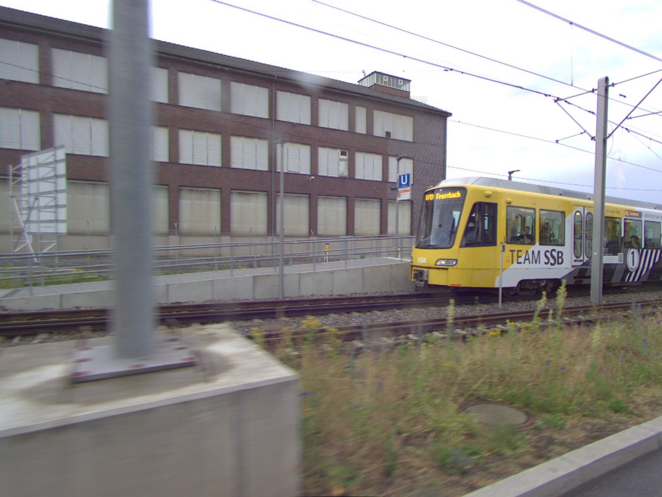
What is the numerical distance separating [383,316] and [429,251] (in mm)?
3492

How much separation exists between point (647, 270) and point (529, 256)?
843 cm

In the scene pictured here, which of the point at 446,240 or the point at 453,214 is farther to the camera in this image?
the point at 453,214

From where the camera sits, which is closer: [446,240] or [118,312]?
[118,312]

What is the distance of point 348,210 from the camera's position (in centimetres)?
4027

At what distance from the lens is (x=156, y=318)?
8509mm

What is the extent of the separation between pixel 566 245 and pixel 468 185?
5.11 metres

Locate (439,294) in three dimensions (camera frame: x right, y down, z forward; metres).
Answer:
(3.41, 1.39, 12.68)

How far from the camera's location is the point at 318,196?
39.0 meters

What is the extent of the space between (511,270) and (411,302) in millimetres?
3826

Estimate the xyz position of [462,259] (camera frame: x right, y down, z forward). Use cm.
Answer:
(388, 32, 1192)

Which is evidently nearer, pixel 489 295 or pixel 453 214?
pixel 489 295

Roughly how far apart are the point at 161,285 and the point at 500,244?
9.64 meters

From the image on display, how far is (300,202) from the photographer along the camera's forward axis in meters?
38.1

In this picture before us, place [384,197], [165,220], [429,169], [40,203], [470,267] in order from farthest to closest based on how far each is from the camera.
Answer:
[429,169] > [384,197] > [165,220] > [40,203] > [470,267]

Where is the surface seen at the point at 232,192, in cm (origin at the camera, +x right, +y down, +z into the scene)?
(-841, -457, 3517)

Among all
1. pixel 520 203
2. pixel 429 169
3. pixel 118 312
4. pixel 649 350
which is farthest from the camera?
pixel 429 169

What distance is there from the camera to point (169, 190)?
3259 centimetres

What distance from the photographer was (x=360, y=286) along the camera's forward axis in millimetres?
14217

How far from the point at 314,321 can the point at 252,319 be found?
134cm

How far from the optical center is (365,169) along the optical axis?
41.0 m

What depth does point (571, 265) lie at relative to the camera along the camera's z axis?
47.4 ft

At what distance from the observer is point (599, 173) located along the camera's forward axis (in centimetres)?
1411
